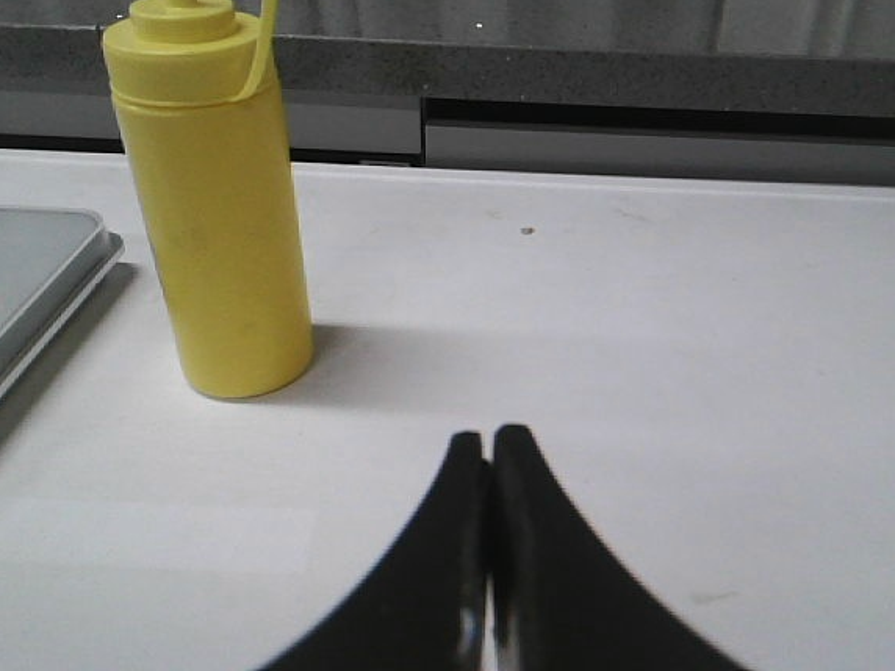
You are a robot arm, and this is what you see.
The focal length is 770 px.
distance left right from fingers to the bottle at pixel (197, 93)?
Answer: 4.3in to the left
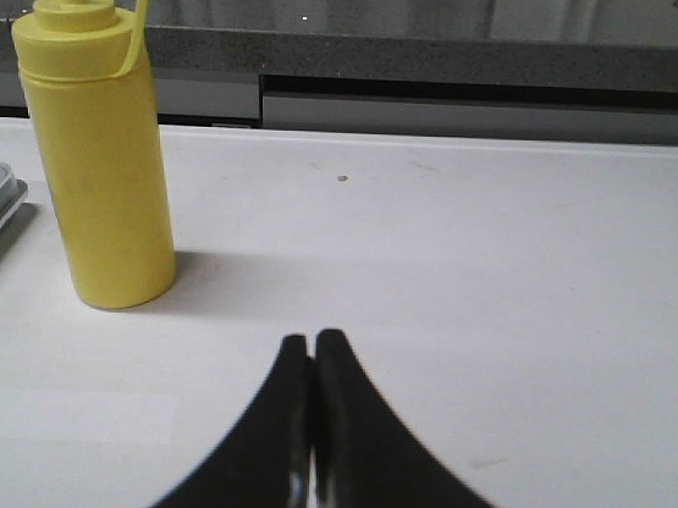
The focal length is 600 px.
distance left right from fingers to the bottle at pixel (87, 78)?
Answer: 4.3in to the left
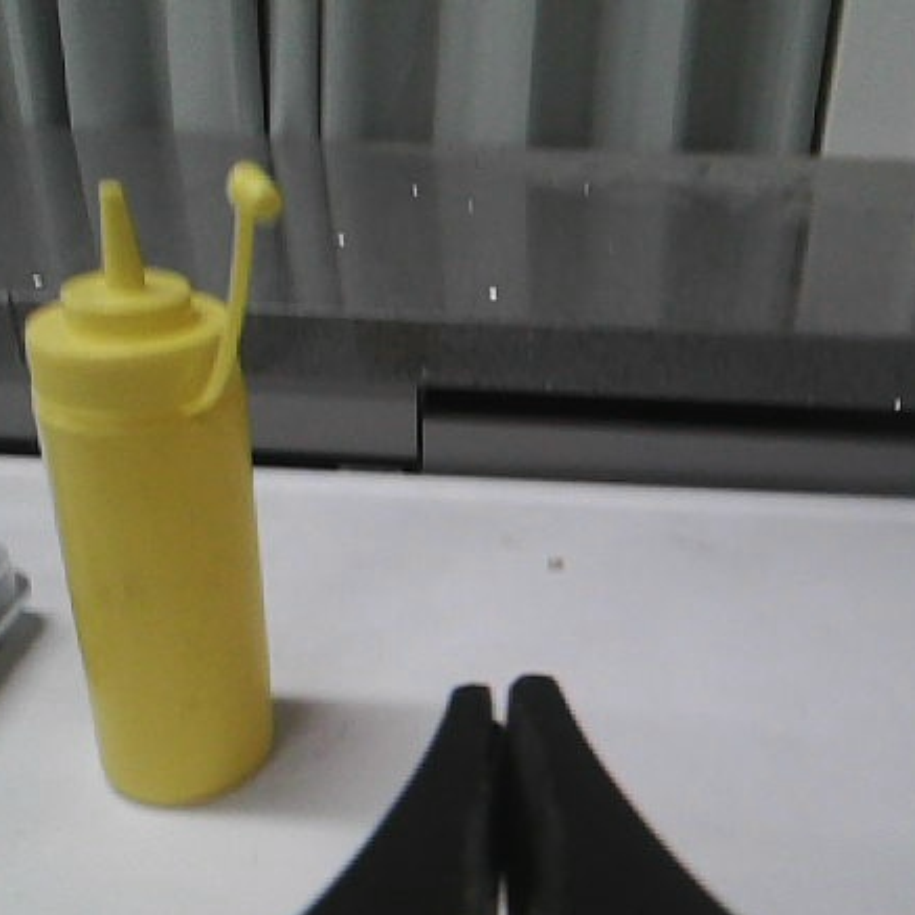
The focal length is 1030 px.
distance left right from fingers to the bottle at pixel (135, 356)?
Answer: 4.3in to the left
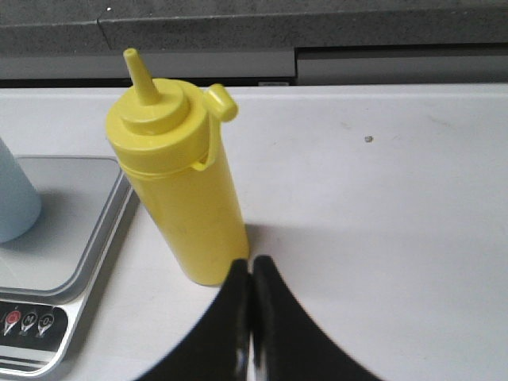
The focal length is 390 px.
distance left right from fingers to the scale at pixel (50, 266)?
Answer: 6.4in to the left
